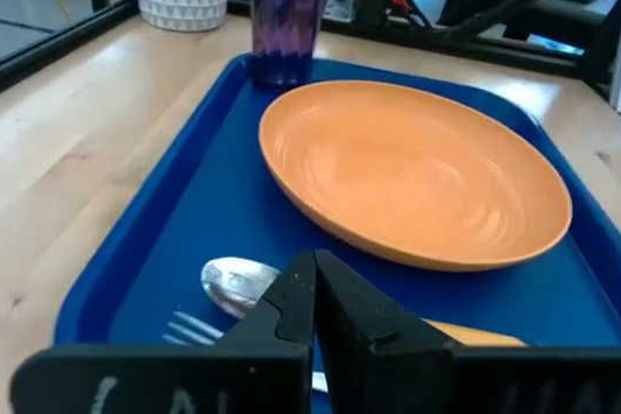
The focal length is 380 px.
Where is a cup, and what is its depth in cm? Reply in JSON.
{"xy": [286, 13], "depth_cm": 38.4}
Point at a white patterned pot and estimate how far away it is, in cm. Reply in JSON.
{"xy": [176, 12], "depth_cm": 54.0}
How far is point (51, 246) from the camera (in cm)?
25.4
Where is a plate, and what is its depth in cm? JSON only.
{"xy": [420, 181], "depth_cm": 34.6}
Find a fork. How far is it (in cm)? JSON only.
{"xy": [197, 332], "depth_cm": 22.1}
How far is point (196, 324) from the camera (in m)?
0.224
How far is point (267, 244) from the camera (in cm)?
27.7
